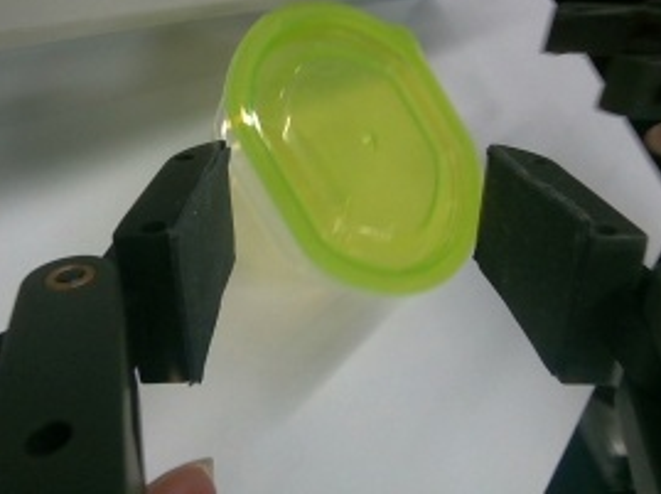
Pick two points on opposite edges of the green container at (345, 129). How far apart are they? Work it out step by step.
Physical size ≈ 9.8 cm
Opposite edges: (277, 10), (431, 284)
Apparent size = √((431 − 277)² + (284 − 10)²) = 314 px
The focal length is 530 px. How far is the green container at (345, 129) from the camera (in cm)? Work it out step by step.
Depth = focal length × physical size ÷ apparent size = 530 × 9.8 ÷ 314 = 16.5 cm
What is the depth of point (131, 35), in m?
0.206
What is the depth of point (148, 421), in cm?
16.0
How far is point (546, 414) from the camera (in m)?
0.277
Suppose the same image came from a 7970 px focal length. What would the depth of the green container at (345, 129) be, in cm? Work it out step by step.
Depth = focal length × physical size ÷ apparent size = 7970 × 9.8 ÷ 314 = 248.7 cm
